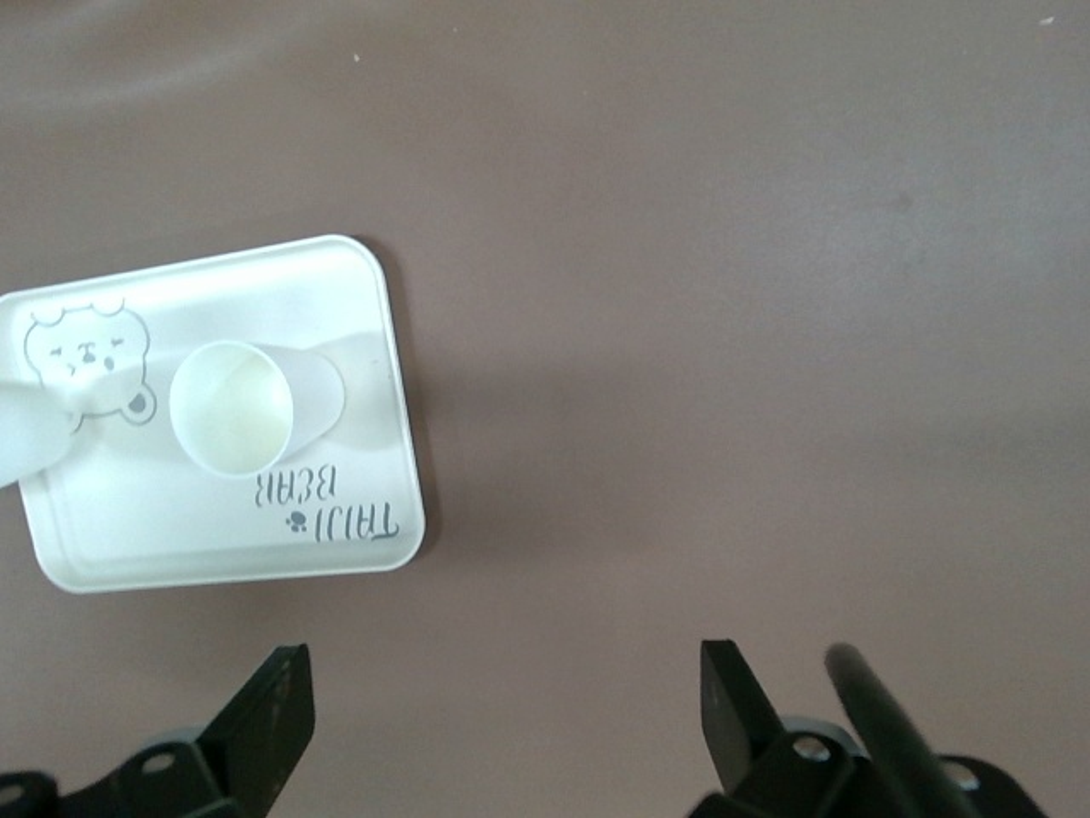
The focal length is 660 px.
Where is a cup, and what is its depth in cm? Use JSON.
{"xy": [251, 404], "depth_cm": 42.5}
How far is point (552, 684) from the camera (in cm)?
44.3
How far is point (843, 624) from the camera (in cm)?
40.4
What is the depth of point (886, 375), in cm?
37.9
